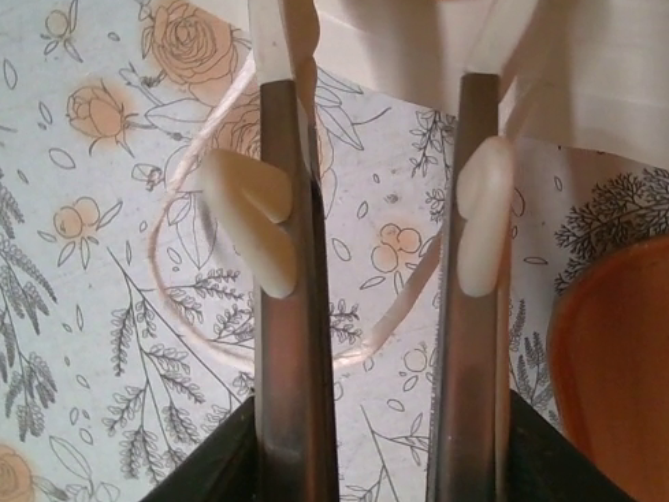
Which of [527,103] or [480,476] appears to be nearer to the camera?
[480,476]

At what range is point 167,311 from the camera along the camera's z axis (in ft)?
0.611

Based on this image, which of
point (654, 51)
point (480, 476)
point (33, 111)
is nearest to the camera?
point (480, 476)

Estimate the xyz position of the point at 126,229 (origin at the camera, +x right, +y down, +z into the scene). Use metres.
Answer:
(-0.069, -0.007, 0.182)

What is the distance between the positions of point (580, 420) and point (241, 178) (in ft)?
0.492

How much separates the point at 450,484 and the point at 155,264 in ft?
0.451

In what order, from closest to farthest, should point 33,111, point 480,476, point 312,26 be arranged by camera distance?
point 480,476, point 312,26, point 33,111

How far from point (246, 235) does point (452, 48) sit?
0.107 meters

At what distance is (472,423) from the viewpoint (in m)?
0.073

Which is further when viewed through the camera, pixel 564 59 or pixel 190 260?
pixel 190 260

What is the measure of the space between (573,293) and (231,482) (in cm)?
12.5

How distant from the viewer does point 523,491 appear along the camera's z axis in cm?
7.0

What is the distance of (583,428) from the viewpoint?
172mm

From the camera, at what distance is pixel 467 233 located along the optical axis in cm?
7.6

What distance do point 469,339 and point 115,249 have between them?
0.471ft

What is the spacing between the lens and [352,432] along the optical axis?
0.187 m

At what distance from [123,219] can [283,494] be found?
132 mm

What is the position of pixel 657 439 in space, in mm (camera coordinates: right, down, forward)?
(107, 63, 170)

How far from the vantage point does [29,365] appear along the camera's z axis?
197mm

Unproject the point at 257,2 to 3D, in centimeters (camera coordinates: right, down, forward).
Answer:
(-1.4, -4.5, 9.6)

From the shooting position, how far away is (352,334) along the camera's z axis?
179mm

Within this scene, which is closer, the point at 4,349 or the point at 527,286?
the point at 527,286

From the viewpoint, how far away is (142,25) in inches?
6.62
